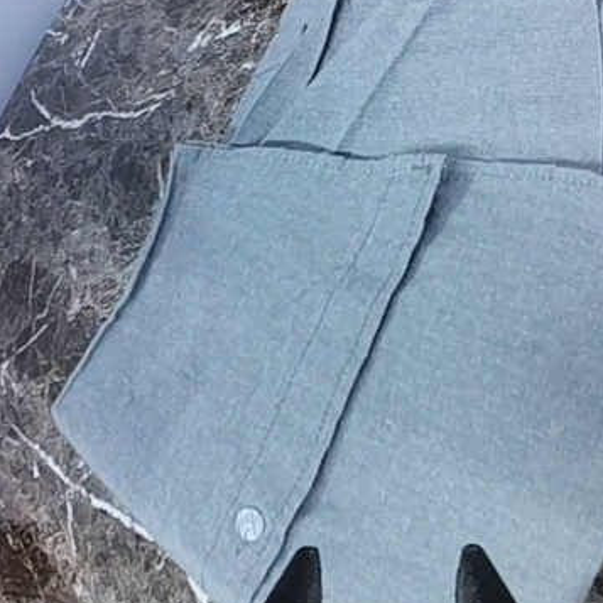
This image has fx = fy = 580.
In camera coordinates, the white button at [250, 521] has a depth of 19.2 cm.
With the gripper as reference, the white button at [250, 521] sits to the left.
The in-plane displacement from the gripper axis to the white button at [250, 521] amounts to 5.0 cm left and 7.5 cm down.
